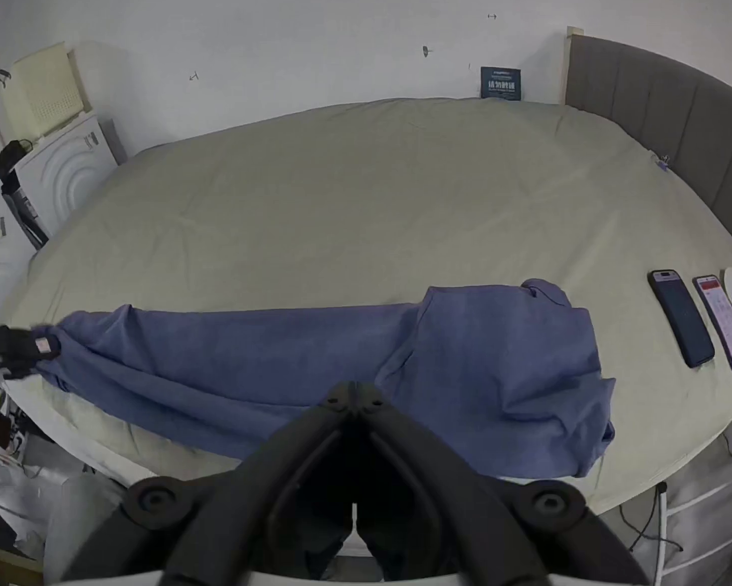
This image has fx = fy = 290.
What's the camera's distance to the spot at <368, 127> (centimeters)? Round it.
That's 68 cm.
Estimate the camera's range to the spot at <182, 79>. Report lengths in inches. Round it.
33 in, roughly.
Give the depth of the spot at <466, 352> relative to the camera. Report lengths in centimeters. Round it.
22 cm.
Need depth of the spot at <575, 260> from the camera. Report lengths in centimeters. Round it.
About 30 cm.
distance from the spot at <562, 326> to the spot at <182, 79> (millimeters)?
Just about 1498 mm.
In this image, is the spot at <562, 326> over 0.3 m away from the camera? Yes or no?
no
